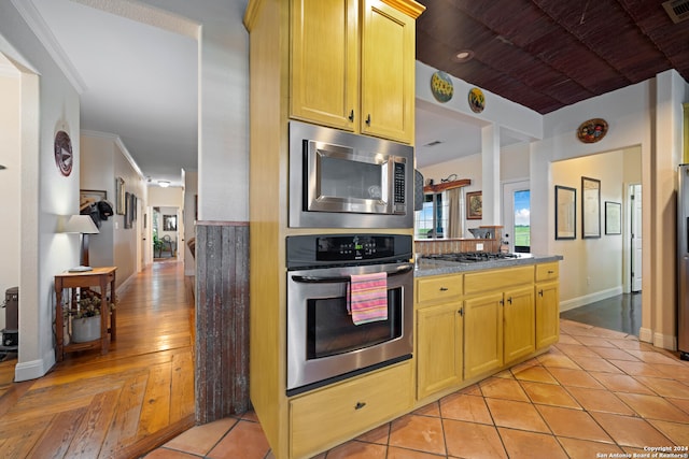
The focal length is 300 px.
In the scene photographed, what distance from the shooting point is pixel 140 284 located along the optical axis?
19.4 feet

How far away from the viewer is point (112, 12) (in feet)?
5.30

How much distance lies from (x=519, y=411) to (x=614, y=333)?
227cm

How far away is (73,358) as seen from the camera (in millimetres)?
2582

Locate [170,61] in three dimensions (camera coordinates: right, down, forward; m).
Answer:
(-1.58, -1.53, 2.72)

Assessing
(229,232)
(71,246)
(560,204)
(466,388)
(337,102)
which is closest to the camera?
(337,102)

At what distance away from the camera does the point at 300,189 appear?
1.34 meters

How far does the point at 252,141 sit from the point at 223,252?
0.67 m

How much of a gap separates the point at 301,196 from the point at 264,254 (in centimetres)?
40

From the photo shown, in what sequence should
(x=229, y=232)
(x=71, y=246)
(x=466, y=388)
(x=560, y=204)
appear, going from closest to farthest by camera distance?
(x=229, y=232) → (x=466, y=388) → (x=71, y=246) → (x=560, y=204)

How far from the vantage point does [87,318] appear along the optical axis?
2.68 metres

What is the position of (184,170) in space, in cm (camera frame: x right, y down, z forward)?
(-392, -145, 733)

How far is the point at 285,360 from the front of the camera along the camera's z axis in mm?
1327

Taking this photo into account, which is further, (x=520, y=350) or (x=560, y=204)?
(x=560, y=204)

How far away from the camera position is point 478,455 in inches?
58.7

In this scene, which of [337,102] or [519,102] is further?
[519,102]

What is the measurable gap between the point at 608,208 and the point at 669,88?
2507 millimetres

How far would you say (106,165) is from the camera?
479 centimetres

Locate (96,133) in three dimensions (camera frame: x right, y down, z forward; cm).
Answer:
(-390, -150, 470)

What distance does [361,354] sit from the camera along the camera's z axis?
4.92 ft

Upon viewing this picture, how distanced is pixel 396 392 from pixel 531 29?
2670 mm

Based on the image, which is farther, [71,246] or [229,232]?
[71,246]

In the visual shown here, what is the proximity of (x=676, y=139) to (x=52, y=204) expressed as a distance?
5634 mm
